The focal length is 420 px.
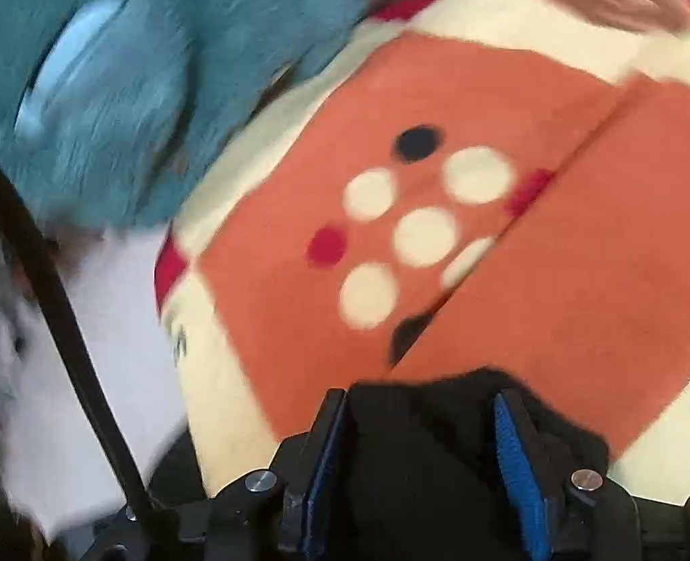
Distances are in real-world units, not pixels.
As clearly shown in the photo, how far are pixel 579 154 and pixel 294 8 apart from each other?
0.829 feet

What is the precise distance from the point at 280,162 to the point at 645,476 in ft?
0.983

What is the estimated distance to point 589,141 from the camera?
5.90 inches

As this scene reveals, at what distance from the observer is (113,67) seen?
0.994 feet

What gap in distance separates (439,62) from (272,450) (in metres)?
0.259

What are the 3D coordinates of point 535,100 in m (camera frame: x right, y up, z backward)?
(0.096, 0.096, -0.186)

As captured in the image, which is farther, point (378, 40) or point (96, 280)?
point (96, 280)

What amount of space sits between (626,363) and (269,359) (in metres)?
0.182

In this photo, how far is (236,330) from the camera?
262 mm

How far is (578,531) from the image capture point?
0.186ft

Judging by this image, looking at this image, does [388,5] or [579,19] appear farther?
[388,5]

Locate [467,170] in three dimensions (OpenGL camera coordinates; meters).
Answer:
(0.060, 0.055, -0.196)

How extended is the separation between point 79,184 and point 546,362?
1.218 ft

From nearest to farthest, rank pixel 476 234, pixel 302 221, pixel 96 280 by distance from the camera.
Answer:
pixel 476 234
pixel 302 221
pixel 96 280

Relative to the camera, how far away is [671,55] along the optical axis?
0.429 feet

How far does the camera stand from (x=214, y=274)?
0.303 m

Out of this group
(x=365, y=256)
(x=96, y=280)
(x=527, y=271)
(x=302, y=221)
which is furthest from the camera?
(x=96, y=280)

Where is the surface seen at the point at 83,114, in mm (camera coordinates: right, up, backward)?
(-234, 142, -290)

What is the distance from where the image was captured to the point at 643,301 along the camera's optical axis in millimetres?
113

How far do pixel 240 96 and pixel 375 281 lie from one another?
210 mm

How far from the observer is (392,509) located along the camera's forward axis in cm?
10.5

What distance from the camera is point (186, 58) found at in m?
0.291
